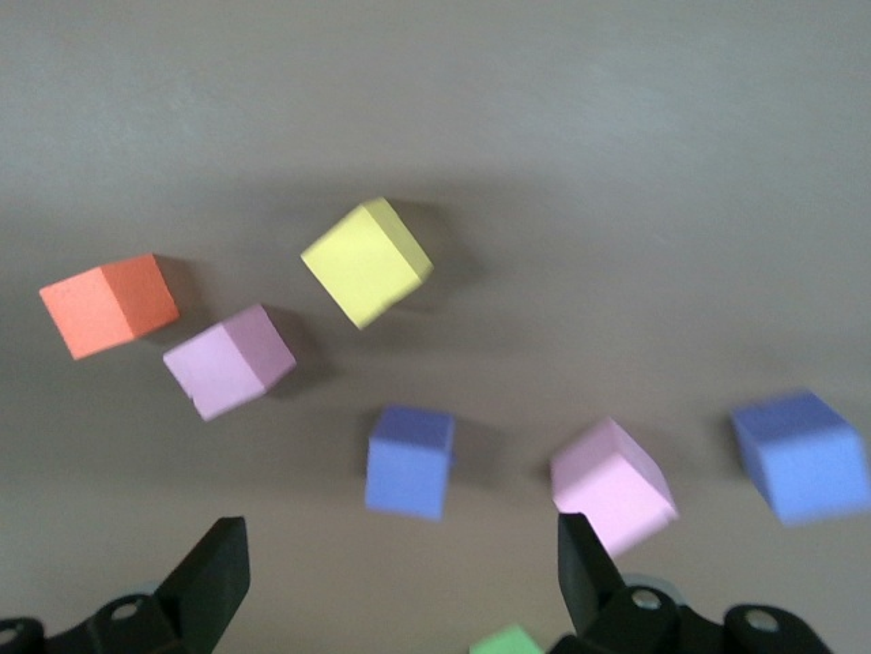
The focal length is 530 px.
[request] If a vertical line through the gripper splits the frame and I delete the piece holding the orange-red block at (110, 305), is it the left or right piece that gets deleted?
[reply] left
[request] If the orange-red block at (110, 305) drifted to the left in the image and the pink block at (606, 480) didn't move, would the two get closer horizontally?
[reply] no
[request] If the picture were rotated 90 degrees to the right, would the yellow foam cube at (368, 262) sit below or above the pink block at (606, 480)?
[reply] above
